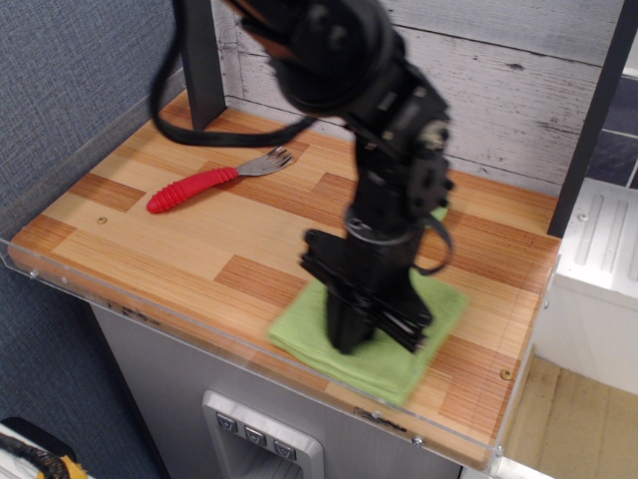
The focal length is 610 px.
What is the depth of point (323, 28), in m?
0.198
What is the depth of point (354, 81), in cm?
21.5
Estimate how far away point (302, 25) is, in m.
0.192
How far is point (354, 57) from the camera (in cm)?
21.7
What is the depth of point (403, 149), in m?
0.274
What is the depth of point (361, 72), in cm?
21.4
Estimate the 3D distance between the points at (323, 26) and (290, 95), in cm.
4.1
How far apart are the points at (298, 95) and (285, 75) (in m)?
0.011
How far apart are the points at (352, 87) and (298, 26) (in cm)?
3.4
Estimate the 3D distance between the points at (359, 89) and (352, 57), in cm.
1.3
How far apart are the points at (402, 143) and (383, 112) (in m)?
0.020
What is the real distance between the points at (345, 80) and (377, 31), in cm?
2.0
